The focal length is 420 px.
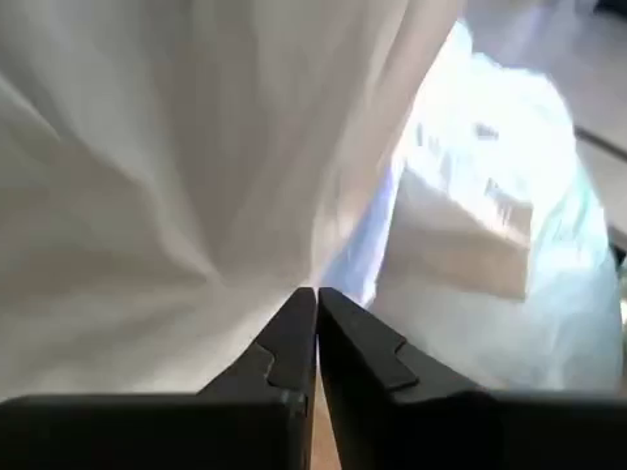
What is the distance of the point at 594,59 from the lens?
7.142 ft

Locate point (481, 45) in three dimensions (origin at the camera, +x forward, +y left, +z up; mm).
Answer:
(2157, -828, 945)

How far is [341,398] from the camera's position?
0.266 feet

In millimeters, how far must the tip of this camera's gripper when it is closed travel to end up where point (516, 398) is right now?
75

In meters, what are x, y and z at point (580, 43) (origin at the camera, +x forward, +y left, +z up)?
(2.265, -1.364, 0.982)

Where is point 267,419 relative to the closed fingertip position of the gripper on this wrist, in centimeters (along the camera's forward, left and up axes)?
(-7.7, 0.5, 0.4)

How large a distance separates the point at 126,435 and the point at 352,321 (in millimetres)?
56

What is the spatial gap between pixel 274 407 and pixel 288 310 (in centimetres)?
5.5

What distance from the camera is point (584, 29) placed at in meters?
2.368

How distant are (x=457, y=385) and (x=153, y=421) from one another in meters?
0.044

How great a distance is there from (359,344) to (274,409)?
0.136 ft

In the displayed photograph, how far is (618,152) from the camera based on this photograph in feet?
5.721

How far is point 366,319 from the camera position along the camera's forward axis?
0.085 metres

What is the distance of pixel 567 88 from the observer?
199.8 cm

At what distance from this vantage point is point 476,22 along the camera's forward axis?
229.3cm

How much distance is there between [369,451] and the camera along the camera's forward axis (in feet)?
0.218

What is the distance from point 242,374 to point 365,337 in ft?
0.081

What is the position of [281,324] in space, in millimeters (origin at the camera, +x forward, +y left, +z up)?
(80, 6, -17)

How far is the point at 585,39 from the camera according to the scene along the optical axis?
2.299 meters

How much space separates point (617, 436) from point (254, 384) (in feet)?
0.132
